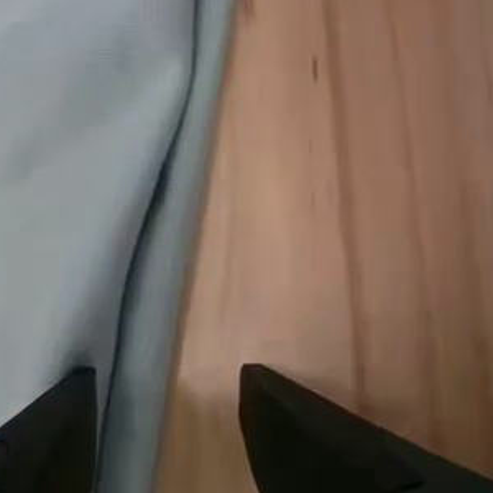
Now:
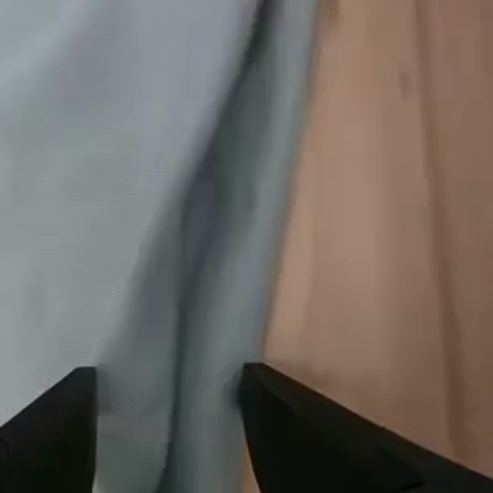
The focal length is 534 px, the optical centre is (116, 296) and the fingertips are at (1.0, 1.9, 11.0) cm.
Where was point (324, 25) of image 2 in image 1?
[240, 19]
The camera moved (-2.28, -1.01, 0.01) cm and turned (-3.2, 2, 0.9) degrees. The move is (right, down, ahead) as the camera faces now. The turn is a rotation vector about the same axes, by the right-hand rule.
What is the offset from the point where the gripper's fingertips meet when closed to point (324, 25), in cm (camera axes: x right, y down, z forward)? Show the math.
Same point in image 1: (240, 19)
Lens distortion: small
With the camera's turn undone = (240, 19) rotated by (3.2, -2, -0.9) degrees = (219, -20)
Disparity in x = 219 - 324 = -105 px
Pixels from centre = 219 - 116 = 103 px
Depth = (focal length * move right - pixels from centre * move ahead) / disparity = (534 * (-2.28) - 103 * 0.01) / (-105) = (-1217.52 - 1.03) / (-105) = -1218.55 / (-105) = 11.6 cm
Right of the camera = (x - centre x) * depth / focal length = (324 - 116) * 11.6 / 534 = 4.5 cm
Down from the camera = (y - centre y) * depth / focal length = (25 - 296) * 11.6 / 534 = -5.9 cm
From the fingertips = (right, down, depth) - fingertips = (4.5, -5.9, 11.6) - (1.0, 1.9, 11.0) = (3.5, -7.8, 0.6) cm
Is that point where the fingertips would close? no
